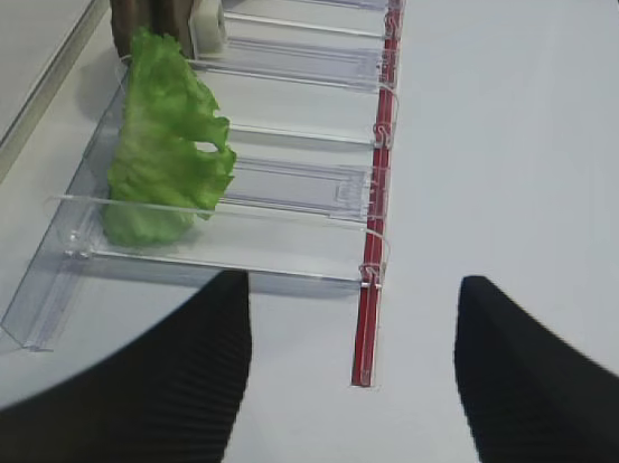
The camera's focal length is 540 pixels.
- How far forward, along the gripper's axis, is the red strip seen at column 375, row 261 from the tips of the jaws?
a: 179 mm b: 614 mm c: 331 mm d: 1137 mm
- a: 179 mm
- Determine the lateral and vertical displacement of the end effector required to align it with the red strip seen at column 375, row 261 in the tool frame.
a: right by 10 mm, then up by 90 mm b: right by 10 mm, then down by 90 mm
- b: right by 10 mm, then down by 90 mm
